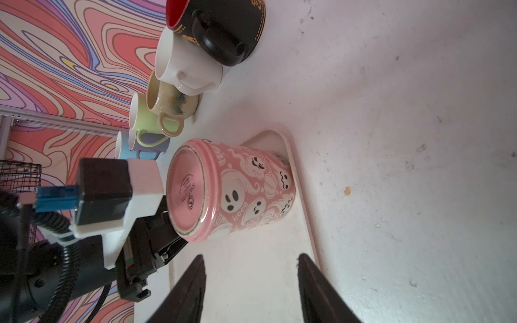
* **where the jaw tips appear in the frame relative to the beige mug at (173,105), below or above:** Below.
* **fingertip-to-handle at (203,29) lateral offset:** Left 0.049 meters.
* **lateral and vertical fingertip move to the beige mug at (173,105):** Left 0.145 meters and up 0.017 meters.
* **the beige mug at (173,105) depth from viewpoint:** 0.360 meters.
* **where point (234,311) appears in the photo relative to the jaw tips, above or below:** Below.
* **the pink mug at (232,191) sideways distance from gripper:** Left 0.011 meters.
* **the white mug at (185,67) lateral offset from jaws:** Left 0.096 meters.
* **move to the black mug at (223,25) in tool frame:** Left 0.030 meters, up 0.131 meters and forward 0.235 meters.
